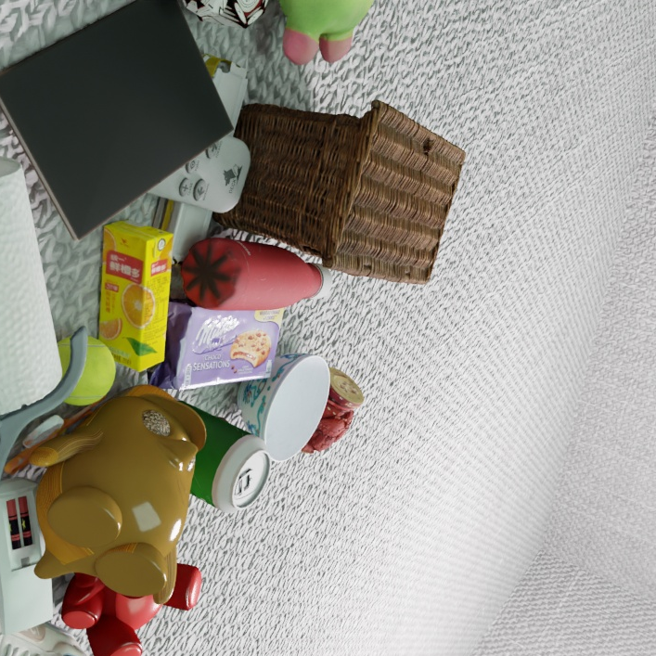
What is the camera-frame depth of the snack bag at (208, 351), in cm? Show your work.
Opposite edges: (149, 382), (284, 310)
Actual size across the view ≈ 17.1 cm
Apparent size = √((284 - 149)² + (382 - 310)²) = 153 px
Focal length ≈ 850 px
Depth = focal length × actual size / apparent size = 850 × 17.1 / 153 = 95.0 cm
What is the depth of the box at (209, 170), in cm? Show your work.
Opposite edges: (245, 71), (172, 255)
Actual size across the view ≈ 19.9 cm
Apparent size = √((245 - 172)² + (255 - 71)²) = 198 px
Depth = focal length × actual size / apparent size = 850 × 19.9 / 198 = 85.4 cm
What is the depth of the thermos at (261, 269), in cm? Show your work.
Opposite edges: (180, 274), (324, 274)
Actual size across the view ≈ 15.8 cm
Apparent size = 324 - 180 = 144 px
Depth = focal length × actual size / apparent size = 850 × 15.8 / 144 = 93.3 cm
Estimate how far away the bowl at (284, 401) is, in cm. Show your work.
Opposite edges: (284, 355), (284, 461)
Actual size across the view ≈ 13.5 cm
Apparent size = 461 - 355 = 106 px
Depth = focal length × actual size / apparent size = 850 × 13.5 / 106 = 108.3 cm
